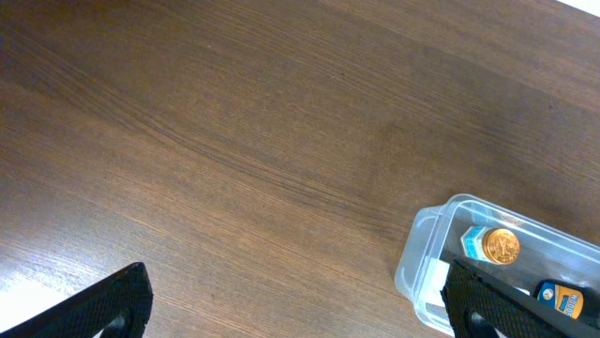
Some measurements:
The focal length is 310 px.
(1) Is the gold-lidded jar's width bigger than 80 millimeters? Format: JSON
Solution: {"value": false}
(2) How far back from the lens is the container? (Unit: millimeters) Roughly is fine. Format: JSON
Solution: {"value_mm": 396}
